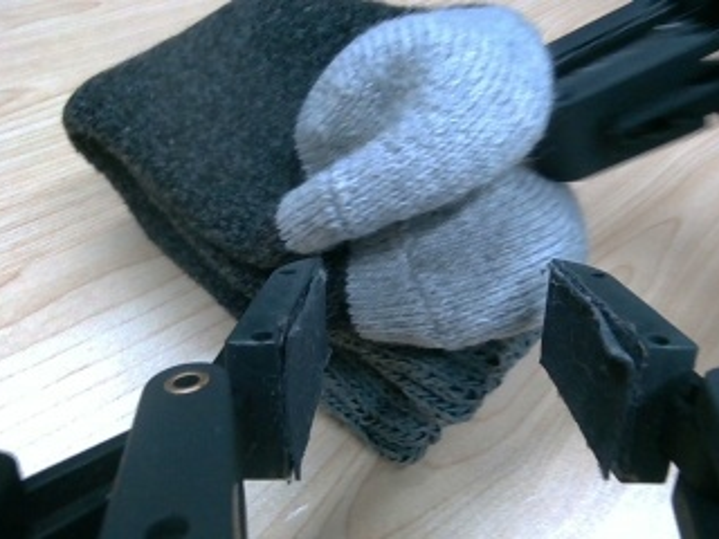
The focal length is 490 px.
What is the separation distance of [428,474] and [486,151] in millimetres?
145

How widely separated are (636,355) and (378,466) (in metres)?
0.149

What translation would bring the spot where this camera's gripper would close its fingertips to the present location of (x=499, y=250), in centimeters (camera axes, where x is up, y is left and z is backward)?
(1.3, -2.2, -2.0)

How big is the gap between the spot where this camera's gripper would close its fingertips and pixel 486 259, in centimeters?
2.9

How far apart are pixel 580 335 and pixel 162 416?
6.9cm

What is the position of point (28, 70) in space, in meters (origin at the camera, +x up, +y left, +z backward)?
(0.105, 0.174, -0.267)

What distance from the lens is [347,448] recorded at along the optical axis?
19.8 centimetres

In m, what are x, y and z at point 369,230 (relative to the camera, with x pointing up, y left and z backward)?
(0.010, -0.003, -0.129)

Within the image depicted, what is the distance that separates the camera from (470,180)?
4.69 inches

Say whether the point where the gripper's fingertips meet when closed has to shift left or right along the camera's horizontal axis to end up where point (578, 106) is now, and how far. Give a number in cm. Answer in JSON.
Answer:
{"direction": "right", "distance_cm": 4.4}

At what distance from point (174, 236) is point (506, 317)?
12.7cm

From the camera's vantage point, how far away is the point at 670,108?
12.7cm

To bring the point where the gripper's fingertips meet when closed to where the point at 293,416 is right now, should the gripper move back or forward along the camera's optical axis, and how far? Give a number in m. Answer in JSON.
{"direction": "back", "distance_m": 0.034}

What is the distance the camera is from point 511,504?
0.200 m

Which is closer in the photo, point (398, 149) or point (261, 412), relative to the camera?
point (261, 412)

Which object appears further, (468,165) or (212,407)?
(468,165)

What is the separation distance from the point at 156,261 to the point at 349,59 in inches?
5.22

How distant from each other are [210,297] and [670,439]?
0.186 m

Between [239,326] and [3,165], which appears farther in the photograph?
[3,165]

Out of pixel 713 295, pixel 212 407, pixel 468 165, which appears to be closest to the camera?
pixel 212 407

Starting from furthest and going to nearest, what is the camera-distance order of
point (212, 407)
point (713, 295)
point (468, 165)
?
point (713, 295) > point (468, 165) > point (212, 407)

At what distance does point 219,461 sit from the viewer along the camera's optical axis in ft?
0.181

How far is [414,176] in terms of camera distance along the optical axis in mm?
118

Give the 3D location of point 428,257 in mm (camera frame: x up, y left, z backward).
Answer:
(3, -19, -133)

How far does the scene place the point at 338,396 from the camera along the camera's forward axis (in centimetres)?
18.1

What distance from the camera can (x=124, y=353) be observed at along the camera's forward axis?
0.178 meters

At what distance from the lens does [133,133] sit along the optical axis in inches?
7.08
